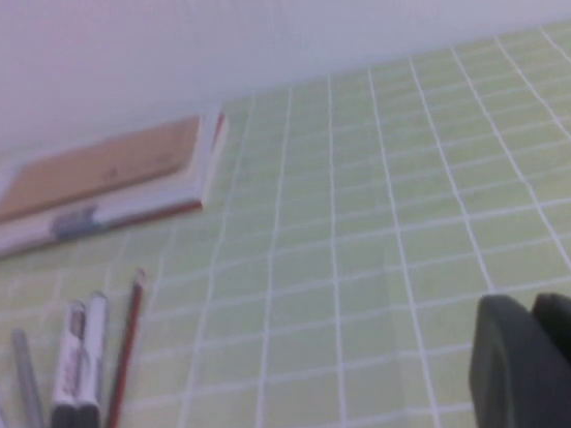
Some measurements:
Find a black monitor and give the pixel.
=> Can't see any black monitor.
Give a pixel on a desk, and its distance along the optical axis in cm.
=> (425, 173), 51.0 cm
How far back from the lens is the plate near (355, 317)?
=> Plate not found.
